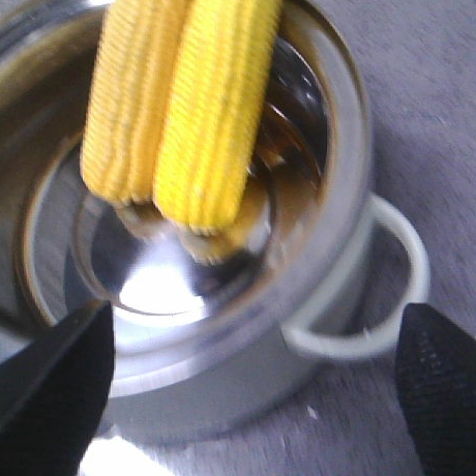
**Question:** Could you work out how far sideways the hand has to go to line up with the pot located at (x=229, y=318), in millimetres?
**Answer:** Left: 12 millimetres

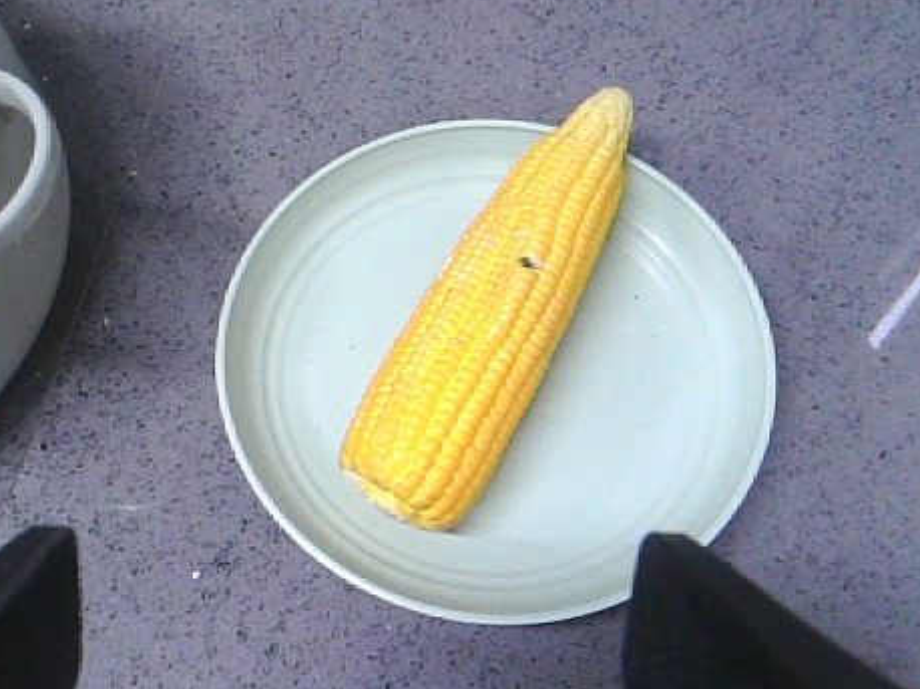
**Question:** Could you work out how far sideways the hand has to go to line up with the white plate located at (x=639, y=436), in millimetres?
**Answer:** Right: 101 millimetres

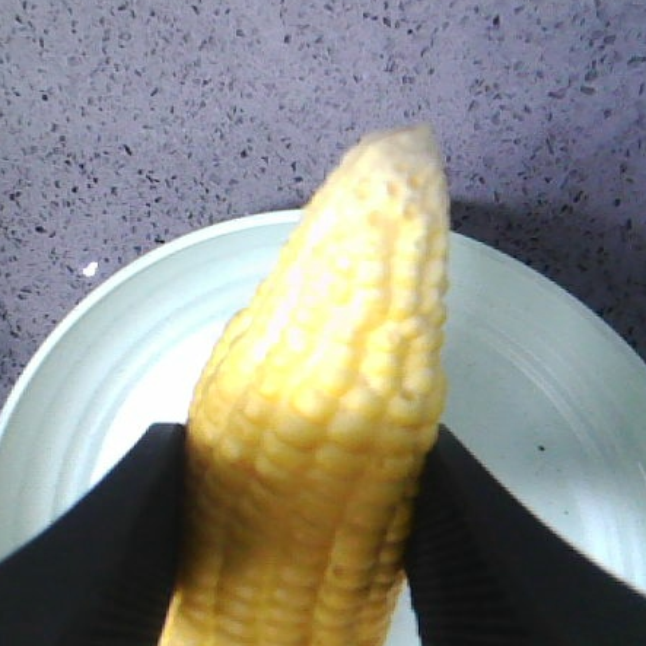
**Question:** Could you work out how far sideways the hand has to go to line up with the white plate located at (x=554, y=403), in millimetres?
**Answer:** Right: 62 millimetres

